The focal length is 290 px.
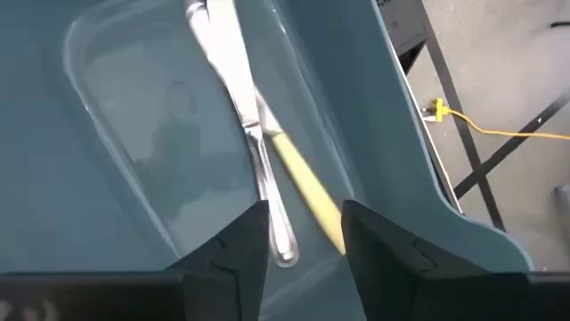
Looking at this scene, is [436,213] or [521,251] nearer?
[521,251]

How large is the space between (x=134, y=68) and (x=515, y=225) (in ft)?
7.303

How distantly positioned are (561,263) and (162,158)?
8.947 ft

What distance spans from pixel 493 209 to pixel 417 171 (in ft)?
6.153

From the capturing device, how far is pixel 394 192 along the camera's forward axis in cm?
21.5

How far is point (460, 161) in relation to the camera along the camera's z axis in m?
1.529

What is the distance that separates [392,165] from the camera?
204 millimetres

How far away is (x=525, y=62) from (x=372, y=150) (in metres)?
2.065

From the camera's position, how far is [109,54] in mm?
177

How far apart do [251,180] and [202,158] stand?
0.128 ft

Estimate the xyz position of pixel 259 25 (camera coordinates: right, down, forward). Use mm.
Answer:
(-16, -98, 206)

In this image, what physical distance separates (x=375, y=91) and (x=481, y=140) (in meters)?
1.731

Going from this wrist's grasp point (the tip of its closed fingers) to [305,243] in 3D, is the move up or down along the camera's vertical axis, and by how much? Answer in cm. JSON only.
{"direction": "down", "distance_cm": 4.7}

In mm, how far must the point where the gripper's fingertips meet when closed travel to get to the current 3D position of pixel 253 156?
111

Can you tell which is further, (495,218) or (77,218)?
(495,218)

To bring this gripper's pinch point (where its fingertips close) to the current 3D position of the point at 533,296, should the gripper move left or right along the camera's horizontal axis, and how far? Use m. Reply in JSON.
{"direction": "right", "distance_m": 0.021}

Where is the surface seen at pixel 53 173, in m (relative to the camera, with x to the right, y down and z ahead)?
(-0.139, 0.007, 0.173)

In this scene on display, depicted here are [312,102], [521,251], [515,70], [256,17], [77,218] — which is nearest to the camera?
[521,251]

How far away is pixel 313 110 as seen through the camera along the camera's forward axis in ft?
0.742

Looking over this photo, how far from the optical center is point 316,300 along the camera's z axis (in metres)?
0.222

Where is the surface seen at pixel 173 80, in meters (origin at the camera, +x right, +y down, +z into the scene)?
(-0.073, -0.054, 0.191)

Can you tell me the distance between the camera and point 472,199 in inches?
62.52

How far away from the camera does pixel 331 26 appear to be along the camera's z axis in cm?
18.4

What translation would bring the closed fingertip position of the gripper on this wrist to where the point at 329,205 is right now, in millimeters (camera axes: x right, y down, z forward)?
(27, 16, 120)

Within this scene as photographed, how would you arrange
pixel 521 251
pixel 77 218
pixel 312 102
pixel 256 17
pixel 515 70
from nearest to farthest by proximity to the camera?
1. pixel 521 251
2. pixel 77 218
3. pixel 256 17
4. pixel 312 102
5. pixel 515 70

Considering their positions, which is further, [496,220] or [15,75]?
[496,220]

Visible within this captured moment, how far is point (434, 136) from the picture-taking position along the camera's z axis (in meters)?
1.448
